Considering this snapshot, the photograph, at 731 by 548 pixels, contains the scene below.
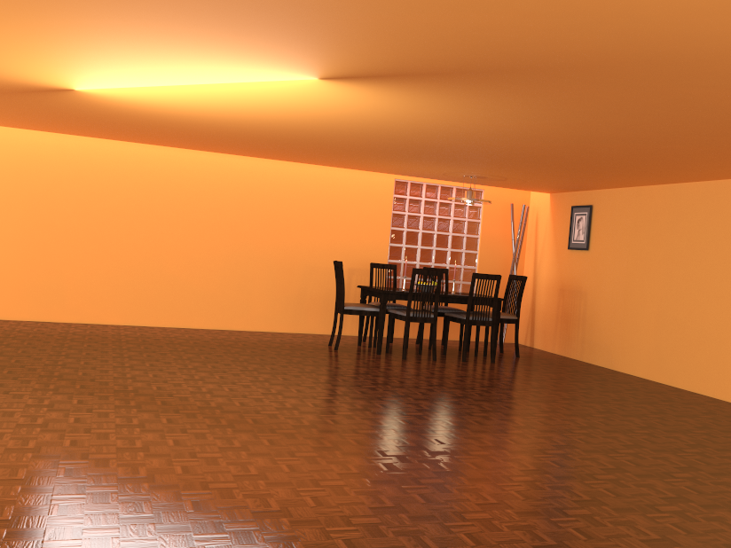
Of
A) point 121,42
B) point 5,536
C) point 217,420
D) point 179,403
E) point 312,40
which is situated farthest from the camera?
point 179,403

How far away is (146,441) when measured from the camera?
3.49m

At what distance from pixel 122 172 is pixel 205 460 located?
4.97 meters

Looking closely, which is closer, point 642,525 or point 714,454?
point 642,525

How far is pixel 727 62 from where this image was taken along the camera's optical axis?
2830mm

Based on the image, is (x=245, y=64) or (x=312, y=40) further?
(x=245, y=64)

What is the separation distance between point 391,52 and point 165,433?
1981mm

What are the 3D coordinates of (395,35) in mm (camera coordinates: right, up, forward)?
(110, 882, 2889)

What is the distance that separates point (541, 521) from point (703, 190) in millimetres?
4394

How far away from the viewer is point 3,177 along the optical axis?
23.9 feet

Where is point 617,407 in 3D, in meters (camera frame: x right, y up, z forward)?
(1.71, -0.90, 5.27)

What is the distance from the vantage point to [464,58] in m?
3.13

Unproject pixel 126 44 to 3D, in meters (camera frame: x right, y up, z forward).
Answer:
(-1.04, 0.99, 3.44)

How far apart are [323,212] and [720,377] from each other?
13.6ft

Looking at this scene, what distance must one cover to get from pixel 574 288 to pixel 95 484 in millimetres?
6032

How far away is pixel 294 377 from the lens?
215 inches

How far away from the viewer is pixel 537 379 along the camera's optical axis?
20.7 feet

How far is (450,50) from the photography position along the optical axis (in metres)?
3.04

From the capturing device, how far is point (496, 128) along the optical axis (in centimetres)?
469

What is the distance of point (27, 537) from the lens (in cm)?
233

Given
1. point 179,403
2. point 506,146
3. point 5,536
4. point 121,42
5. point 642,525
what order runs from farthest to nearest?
point 506,146
point 179,403
point 121,42
point 642,525
point 5,536

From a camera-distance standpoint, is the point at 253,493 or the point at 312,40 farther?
the point at 312,40

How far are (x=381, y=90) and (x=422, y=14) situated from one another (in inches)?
50.6
